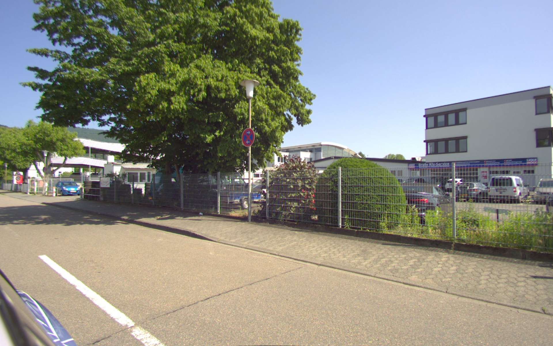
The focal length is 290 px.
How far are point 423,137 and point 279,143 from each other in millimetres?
33182

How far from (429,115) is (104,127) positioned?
39.5 metres

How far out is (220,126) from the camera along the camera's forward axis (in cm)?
1053

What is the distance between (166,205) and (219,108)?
5089mm

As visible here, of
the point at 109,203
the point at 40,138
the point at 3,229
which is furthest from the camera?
the point at 40,138

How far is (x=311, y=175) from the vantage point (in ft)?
26.3

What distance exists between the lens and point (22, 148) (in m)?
38.0

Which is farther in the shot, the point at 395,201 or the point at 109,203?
the point at 109,203

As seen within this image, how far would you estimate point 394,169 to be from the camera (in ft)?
21.1

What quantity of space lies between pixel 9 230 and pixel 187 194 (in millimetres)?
7133

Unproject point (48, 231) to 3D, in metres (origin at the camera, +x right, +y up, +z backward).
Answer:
(-5.77, -1.49, -7.41)

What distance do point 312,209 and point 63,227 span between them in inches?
283

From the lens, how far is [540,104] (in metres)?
34.4

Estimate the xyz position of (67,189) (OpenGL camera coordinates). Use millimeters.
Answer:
(-19953, -1662, -28011)

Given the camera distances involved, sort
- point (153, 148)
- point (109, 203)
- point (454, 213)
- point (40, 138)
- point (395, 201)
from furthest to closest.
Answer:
point (40, 138) → point (109, 203) → point (153, 148) → point (395, 201) → point (454, 213)

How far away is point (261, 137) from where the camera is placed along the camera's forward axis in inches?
442

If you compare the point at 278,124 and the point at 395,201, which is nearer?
the point at 395,201

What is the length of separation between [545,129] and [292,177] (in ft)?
117

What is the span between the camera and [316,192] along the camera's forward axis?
9788 millimetres

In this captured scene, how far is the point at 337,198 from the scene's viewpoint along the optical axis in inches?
298

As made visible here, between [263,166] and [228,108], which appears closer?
[263,166]

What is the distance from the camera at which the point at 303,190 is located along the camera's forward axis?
9740mm

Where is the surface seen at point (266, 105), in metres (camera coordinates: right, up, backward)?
(-0.20, 2.26, -10.08)
